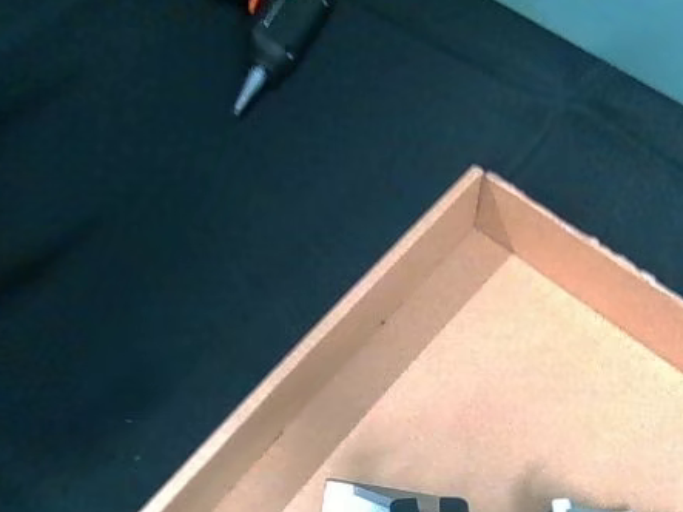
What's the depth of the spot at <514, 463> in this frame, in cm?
around 23.1 centimeters
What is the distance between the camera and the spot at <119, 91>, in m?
around 0.335 meters
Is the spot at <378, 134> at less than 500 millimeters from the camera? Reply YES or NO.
YES
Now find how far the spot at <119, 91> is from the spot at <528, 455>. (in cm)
around 27.3 centimeters
